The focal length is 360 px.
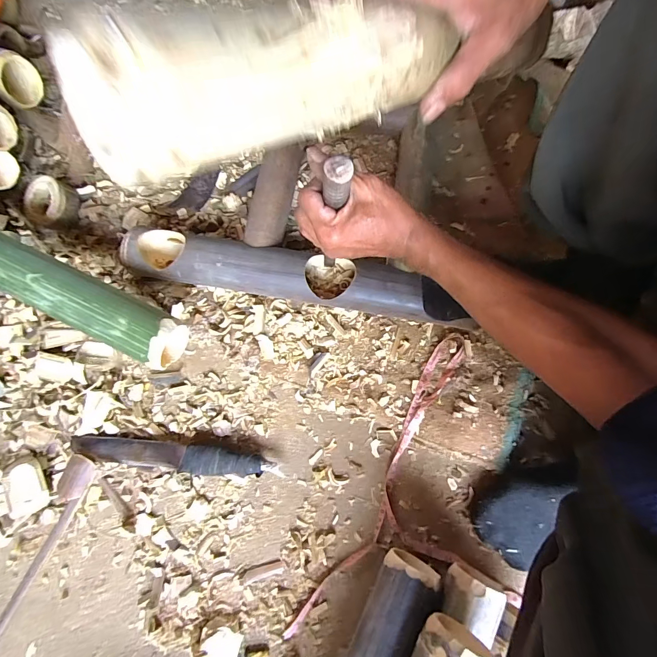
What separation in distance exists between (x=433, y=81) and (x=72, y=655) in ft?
2.293

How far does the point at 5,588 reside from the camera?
444 mm

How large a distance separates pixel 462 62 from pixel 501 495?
450 mm

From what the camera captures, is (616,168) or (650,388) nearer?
(650,388)

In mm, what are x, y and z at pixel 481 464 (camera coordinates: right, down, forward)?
(201, 178, 476)

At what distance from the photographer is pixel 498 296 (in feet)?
1.000

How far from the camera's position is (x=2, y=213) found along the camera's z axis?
584mm

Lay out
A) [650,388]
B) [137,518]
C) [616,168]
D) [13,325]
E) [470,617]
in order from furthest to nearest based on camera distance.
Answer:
1. [13,325]
2. [137,518]
3. [470,617]
4. [616,168]
5. [650,388]

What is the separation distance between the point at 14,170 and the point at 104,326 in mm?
322

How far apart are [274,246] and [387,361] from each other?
0.761 feet

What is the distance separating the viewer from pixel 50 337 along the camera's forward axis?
1.697 feet

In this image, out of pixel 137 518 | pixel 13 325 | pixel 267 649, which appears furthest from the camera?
pixel 13 325

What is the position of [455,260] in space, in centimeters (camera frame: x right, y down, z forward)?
(11.5, -6.1, 32.7)

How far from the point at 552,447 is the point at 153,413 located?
0.545 meters

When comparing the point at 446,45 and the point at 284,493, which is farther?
the point at 284,493

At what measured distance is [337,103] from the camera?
0.698 feet

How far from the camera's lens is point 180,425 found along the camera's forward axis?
50.1 cm

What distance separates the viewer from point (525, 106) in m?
0.642

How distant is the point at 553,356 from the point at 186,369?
45.6 centimetres

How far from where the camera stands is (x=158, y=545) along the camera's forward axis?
1.501 ft

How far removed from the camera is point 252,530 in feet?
1.521

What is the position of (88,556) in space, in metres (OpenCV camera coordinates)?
(-0.301, 0.286, 0.454)
